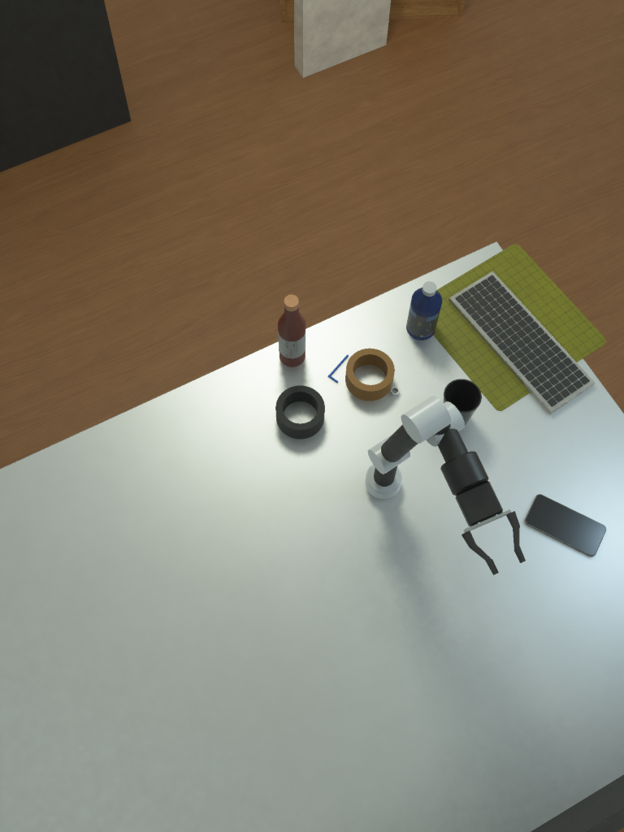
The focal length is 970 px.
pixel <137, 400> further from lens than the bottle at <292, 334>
yes
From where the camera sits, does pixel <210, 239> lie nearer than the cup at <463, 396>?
no
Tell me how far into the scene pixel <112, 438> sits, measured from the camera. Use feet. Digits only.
6.9
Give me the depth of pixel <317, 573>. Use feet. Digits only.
6.5
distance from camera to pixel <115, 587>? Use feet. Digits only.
6.5
